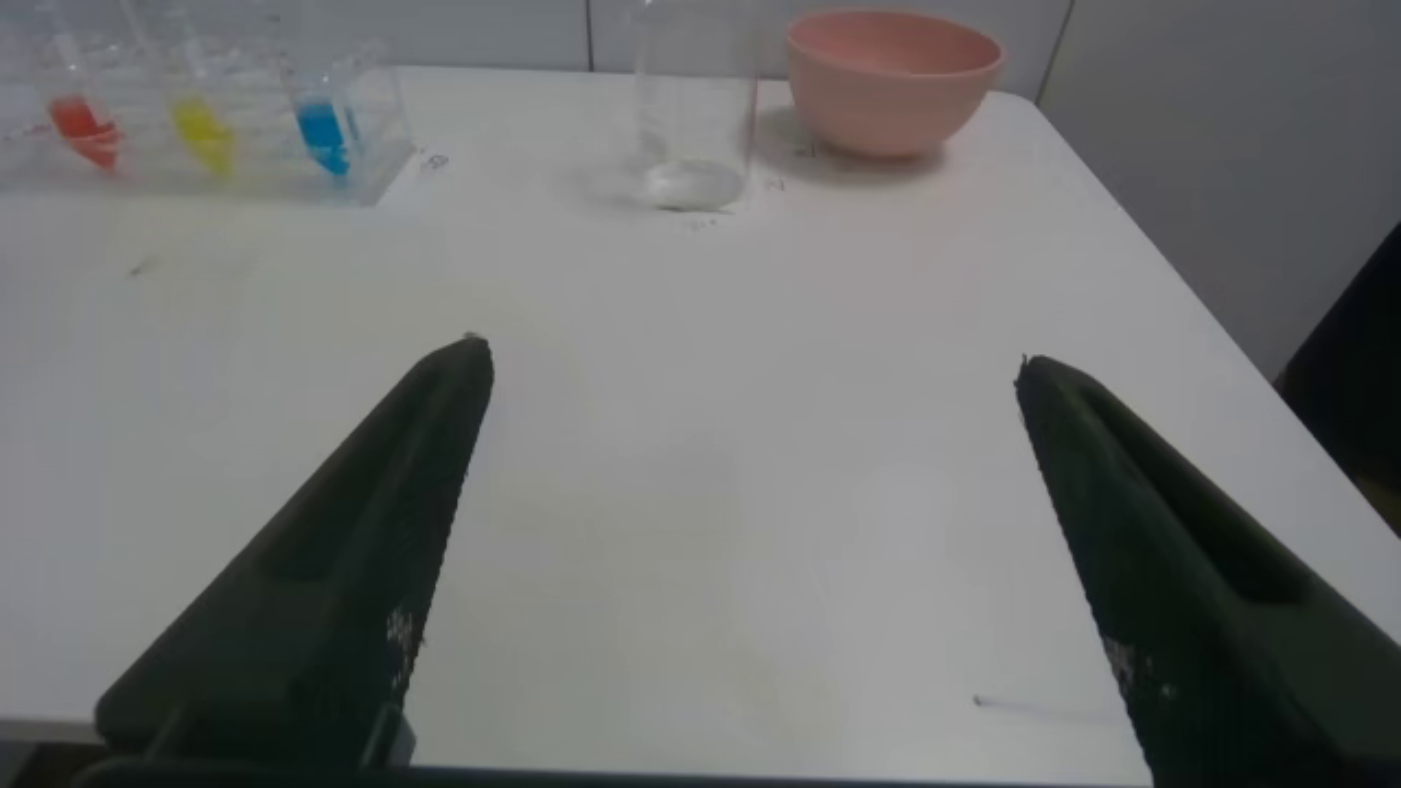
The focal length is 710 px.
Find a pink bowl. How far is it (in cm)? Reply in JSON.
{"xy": [878, 106], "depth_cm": 44.7}
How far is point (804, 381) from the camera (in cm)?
33.0
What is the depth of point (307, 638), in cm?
6.8
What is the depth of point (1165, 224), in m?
0.710
